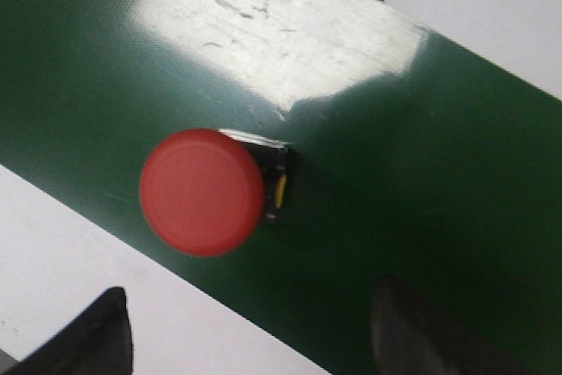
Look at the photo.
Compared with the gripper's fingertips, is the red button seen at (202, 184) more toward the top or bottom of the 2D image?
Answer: top
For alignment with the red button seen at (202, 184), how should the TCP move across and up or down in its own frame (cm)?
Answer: 1.5 left, 2.5 up
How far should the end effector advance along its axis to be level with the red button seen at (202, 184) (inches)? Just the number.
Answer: 1.1
